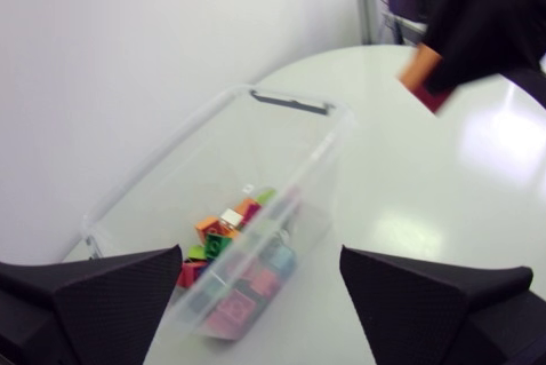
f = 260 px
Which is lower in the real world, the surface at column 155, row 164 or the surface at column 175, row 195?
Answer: It's the surface at column 175, row 195.
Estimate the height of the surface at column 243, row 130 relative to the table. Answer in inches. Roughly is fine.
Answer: Its height is 5 inches.
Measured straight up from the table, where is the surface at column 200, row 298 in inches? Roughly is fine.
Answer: Its height is 7 inches.
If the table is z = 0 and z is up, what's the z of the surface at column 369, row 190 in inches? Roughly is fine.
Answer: It's 0 inches up.
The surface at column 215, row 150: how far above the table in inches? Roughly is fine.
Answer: Its height is 5 inches.
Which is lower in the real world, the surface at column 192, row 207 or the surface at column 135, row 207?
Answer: The surface at column 192, row 207 is lower.
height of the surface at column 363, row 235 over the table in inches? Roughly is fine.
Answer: It's 0 inches up.
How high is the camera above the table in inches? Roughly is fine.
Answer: It's 13 inches up.
